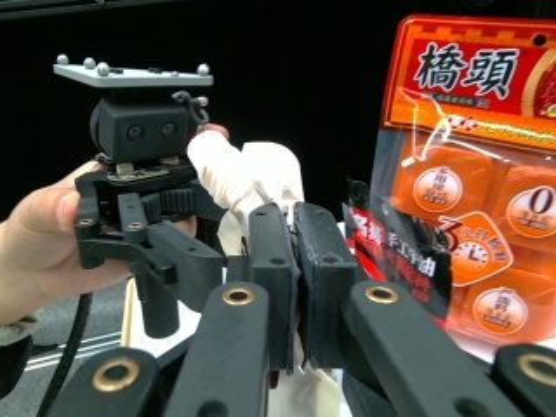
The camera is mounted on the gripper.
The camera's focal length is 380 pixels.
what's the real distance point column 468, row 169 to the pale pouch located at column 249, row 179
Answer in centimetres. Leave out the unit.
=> 23
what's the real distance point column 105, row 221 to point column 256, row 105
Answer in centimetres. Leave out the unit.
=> 102
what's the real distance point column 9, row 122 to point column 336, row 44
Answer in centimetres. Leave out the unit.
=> 96
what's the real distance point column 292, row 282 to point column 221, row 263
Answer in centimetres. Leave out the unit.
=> 6
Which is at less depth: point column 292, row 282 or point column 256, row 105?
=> point column 292, row 282
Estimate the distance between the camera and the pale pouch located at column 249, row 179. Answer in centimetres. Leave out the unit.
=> 12
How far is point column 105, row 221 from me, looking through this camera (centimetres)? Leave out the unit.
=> 20
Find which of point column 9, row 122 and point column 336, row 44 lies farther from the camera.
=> point column 336, row 44
